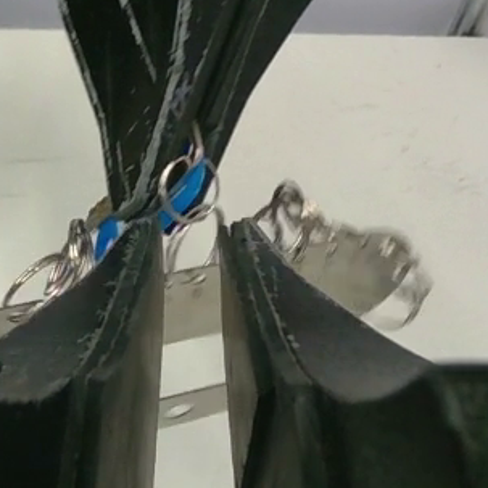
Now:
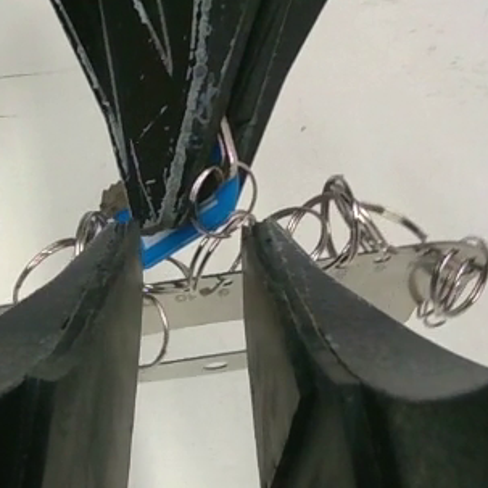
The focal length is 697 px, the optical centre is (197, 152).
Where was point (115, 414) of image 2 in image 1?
on the gripper
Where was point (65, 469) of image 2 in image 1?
on the gripper
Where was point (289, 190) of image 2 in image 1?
hidden
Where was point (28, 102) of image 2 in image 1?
[36, 184]
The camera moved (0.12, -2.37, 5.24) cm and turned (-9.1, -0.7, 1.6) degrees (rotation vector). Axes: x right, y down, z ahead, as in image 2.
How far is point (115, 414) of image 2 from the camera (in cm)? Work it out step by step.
In image 1: it moves with the camera, so can't triangulate
Depth by eye ≈ 10.3 cm
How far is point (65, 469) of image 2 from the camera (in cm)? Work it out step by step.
In image 1: it moves with the camera, so can't triangulate
Depth by eye ≈ 6.7 cm
